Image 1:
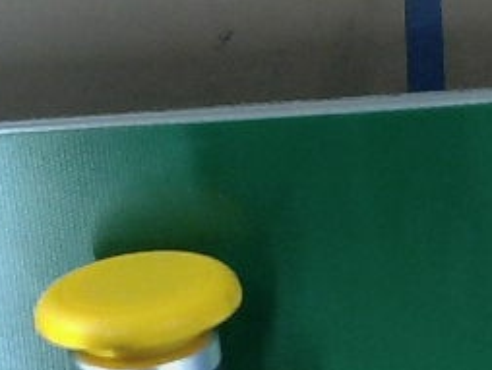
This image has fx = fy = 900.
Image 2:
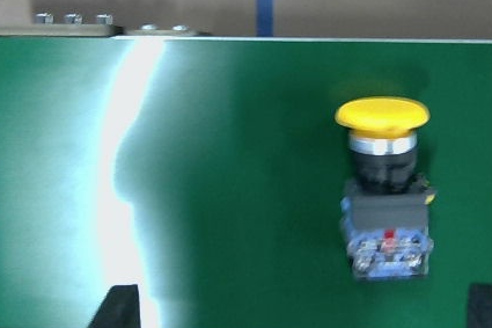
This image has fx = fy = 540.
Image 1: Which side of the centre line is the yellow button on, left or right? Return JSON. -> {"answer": "left"}
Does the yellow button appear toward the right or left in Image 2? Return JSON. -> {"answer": "right"}
